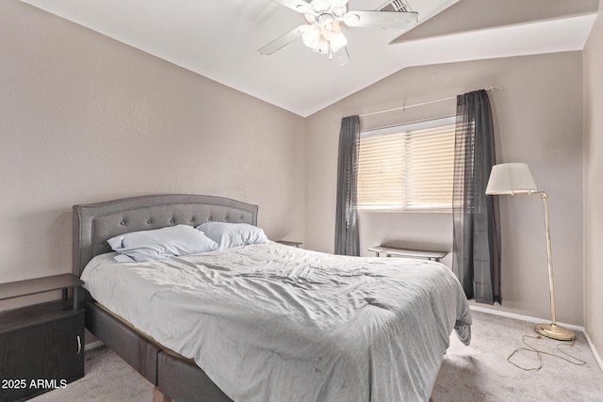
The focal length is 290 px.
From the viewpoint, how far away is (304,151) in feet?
15.5

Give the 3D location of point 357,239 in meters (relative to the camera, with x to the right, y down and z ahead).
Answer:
(0.77, 0.53, 3.96)

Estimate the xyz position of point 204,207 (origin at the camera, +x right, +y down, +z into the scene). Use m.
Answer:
(-1.06, 0.07, 3.16)

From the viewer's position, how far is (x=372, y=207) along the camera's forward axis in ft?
13.0

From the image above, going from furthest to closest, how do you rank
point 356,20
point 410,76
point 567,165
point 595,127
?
1. point 410,76
2. point 567,165
3. point 595,127
4. point 356,20

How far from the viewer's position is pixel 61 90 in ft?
7.41

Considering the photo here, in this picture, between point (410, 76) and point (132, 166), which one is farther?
point (410, 76)

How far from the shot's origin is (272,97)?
396 centimetres

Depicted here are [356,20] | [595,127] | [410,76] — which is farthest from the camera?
[410,76]

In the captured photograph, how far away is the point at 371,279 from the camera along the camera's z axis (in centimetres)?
171

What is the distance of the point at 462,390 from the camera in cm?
181

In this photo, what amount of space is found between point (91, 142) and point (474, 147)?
12.1ft

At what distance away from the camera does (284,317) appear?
112 cm

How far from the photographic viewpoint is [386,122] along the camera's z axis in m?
3.86

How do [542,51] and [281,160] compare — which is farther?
[281,160]

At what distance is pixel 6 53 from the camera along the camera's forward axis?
201cm

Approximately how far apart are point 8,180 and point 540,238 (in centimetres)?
452

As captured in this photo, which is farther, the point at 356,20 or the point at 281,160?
the point at 281,160

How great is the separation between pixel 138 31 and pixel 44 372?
8.70ft

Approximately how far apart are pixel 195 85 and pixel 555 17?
3363 mm

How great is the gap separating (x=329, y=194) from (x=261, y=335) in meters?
3.45

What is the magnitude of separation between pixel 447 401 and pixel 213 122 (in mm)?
3272

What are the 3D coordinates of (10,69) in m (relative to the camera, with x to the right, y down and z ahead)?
(-2.05, -0.93, 2.03)
